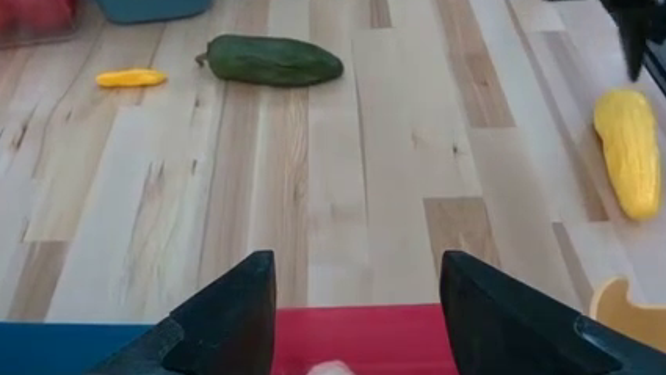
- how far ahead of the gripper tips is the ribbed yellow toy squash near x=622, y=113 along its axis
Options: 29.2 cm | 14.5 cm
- 29.2 cm
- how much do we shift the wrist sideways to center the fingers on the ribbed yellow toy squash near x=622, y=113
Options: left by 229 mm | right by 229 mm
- right by 229 mm
